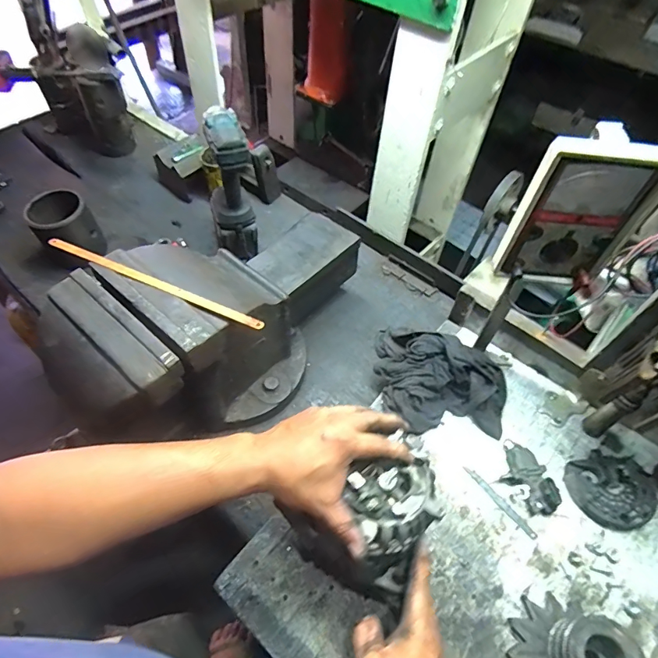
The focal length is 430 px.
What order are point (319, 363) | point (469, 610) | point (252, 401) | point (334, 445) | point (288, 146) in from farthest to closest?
point (288, 146) > point (319, 363) > point (252, 401) > point (469, 610) > point (334, 445)

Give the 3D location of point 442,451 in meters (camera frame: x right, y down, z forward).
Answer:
(0.174, 0.188, 0.677)

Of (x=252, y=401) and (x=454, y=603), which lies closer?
(x=454, y=603)

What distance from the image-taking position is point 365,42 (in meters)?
1.154

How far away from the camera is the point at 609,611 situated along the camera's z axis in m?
0.559

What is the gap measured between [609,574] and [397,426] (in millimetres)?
368

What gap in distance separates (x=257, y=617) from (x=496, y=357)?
54.7cm

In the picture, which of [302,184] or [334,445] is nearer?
[334,445]

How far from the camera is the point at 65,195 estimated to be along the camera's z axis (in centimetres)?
82.4

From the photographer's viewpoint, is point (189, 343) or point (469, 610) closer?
point (189, 343)

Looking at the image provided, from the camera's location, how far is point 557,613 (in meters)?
0.551

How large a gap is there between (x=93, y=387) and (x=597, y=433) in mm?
715

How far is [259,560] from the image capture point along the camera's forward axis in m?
0.582

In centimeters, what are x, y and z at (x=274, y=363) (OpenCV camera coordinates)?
(-9.2, 5.8, 72.8)

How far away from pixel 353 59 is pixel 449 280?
0.740 m

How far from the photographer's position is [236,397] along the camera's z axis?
2.265 ft

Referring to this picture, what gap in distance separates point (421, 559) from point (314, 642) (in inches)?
7.59

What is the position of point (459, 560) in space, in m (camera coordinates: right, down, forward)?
(0.174, 0.310, 0.588)

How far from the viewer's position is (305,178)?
1.380 meters

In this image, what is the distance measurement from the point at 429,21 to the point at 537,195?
1.480ft

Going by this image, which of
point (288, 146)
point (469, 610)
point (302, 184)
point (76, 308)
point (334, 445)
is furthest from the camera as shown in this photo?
point (288, 146)

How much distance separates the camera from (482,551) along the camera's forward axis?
23.44 inches

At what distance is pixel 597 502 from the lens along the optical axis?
0.624 m
